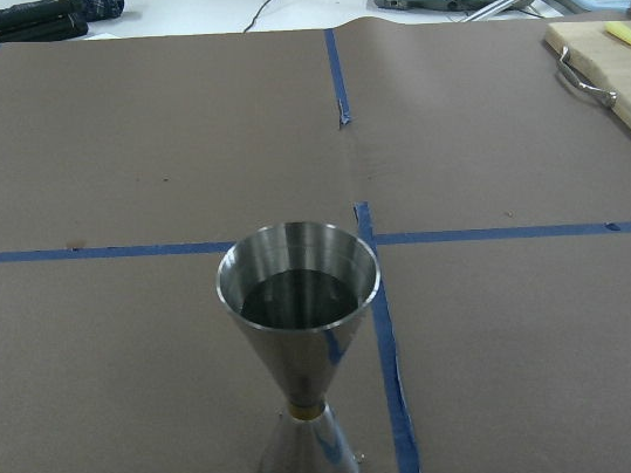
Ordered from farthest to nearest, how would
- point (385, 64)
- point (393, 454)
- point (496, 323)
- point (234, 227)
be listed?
point (385, 64)
point (234, 227)
point (496, 323)
point (393, 454)

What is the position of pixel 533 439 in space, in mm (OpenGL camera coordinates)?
(96, -90, -244)

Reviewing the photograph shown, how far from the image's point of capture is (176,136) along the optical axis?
46.3 centimetres

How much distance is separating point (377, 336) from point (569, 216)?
0.555 ft

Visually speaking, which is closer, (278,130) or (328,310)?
(328,310)

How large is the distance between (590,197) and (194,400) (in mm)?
296

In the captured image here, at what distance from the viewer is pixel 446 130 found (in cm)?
45.9

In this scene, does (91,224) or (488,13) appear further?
(488,13)

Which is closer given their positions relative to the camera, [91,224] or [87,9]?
[91,224]

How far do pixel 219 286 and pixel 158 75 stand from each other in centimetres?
46.7

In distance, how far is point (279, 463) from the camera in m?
0.219

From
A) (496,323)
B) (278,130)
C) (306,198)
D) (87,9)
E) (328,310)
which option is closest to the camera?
(328,310)

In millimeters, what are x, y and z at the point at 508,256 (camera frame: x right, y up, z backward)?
(118, -13, -336)

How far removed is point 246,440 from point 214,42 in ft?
1.668

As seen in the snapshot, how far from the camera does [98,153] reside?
1.456 feet

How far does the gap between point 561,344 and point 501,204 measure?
12.2 cm

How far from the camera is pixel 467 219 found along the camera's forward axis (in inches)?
14.39

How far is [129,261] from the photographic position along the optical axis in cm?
34.1

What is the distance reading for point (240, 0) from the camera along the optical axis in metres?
1.105

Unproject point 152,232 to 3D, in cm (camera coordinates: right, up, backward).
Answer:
(-10.9, 0.3, -36.3)

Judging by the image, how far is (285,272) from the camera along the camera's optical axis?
0.180 m

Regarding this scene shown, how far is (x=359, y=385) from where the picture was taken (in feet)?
0.876

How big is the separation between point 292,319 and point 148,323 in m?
0.147
